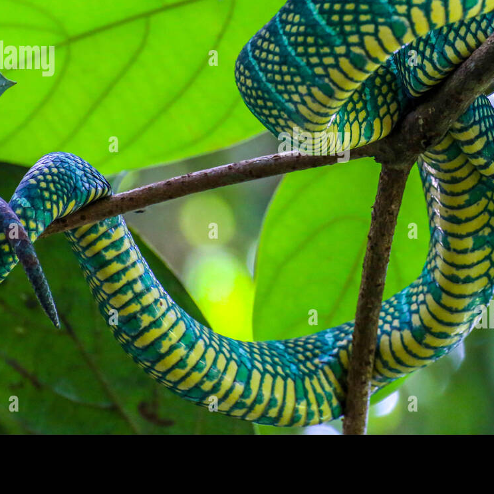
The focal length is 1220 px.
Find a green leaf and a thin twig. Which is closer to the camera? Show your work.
Green leaf: pixel (330, 250), depth ≈ 49.9 cm
Thin twig: pixel (373, 295), depth ≈ 39.1 cm
Compare the depths: 39.1 < 49.9
Closer to the camera: thin twig
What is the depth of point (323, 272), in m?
0.501
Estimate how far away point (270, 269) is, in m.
0.496
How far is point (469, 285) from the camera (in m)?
0.430
